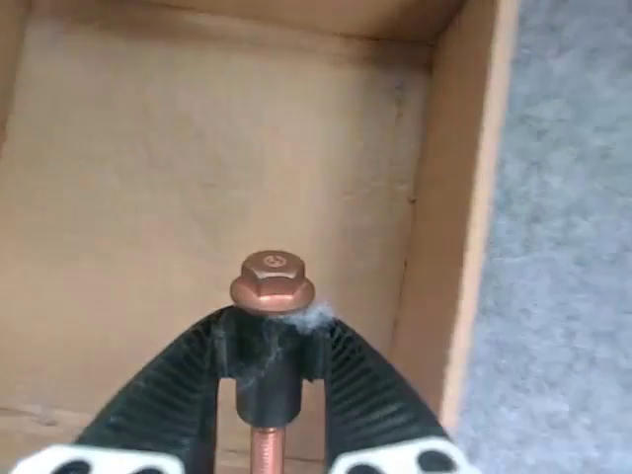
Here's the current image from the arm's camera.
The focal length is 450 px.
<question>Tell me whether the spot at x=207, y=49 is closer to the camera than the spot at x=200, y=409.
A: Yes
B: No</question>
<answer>B</answer>
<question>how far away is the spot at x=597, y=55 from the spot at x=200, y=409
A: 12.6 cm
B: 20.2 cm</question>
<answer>B</answer>
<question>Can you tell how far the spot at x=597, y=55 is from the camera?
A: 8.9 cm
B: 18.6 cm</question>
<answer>B</answer>
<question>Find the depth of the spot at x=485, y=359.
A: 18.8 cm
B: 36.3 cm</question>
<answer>A</answer>
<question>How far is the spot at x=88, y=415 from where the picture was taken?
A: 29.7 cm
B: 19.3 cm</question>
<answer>B</answer>
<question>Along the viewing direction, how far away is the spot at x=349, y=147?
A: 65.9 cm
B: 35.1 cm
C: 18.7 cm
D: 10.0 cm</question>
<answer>C</answer>
